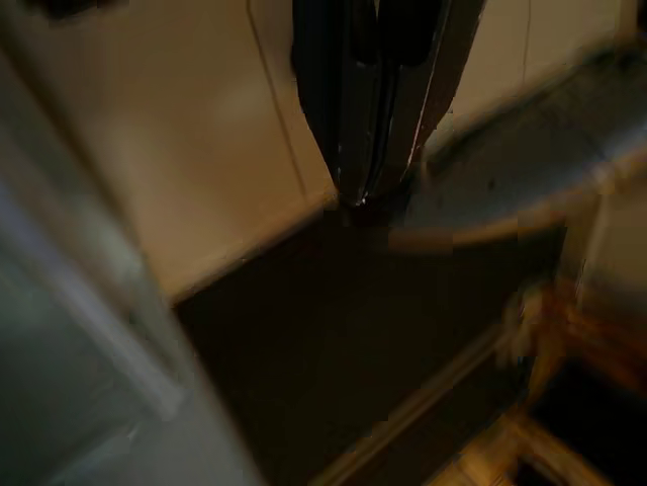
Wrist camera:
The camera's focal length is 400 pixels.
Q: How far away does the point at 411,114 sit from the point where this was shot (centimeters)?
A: Depth: 7.6 centimeters.
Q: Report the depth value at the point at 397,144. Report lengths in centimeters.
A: Somewhere near 8.1 centimeters.
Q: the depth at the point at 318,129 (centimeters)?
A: I'd say 8.1 centimeters.
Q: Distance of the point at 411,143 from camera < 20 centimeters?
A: Yes
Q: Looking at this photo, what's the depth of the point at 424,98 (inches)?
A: 2.9 inches.
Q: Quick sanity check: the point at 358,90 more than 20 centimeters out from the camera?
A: No
